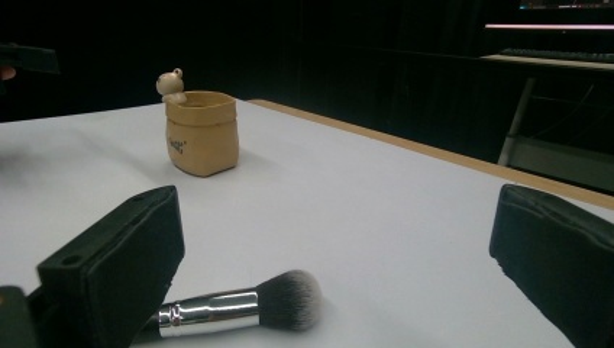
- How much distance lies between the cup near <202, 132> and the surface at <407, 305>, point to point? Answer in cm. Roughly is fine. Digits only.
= 25
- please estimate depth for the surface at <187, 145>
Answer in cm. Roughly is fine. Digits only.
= 33
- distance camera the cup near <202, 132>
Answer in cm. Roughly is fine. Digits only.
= 32
